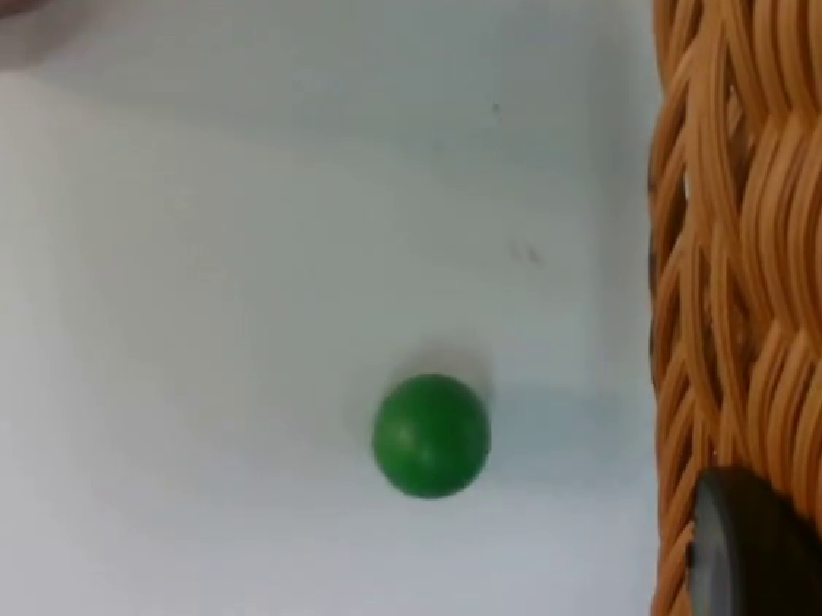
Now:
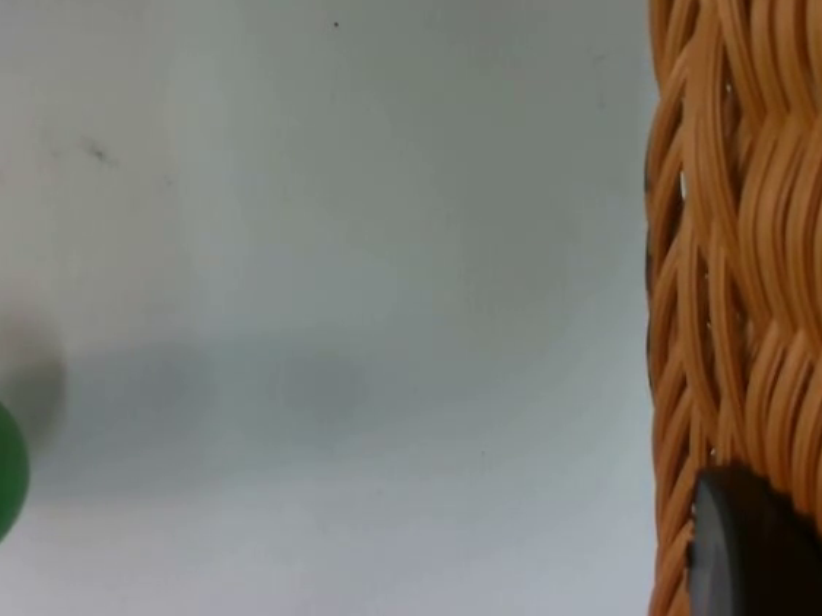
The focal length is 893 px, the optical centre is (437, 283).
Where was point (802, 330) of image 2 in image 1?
on the gripper
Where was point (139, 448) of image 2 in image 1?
[526, 453]
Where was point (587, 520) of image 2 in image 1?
hidden
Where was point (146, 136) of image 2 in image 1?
[559, 250]
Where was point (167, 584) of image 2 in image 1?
[529, 554]
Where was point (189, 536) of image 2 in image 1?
[546, 522]
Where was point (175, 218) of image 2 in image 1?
[568, 303]
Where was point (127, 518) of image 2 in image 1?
[513, 500]
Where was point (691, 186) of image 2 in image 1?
moved
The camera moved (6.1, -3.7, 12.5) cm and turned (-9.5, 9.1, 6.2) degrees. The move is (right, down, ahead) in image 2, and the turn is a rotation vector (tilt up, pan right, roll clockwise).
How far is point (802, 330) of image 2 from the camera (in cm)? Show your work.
Match in image 1: it moves with the camera, so can't triangulate
Depth ≈ 9.3 cm
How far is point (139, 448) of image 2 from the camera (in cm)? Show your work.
Match in image 1: (526, 453)
Lens distortion: small
Without the rotation = (526, 453) rotated by (9.5, -9.1, -6.2) degrees = (393, 300)
Disparity in x = 393 − 139 = 254 px
Pixels from centre = 393 − 437 = -44 px
Depth = (focal length × move right − pixels from centre × move ahead) / disparity = (893 × 6.1 − (-44) × 12.5) / 254 = (5447.3 − (-550)) / 254 = 5997.3 / 254 = 23.6 cm
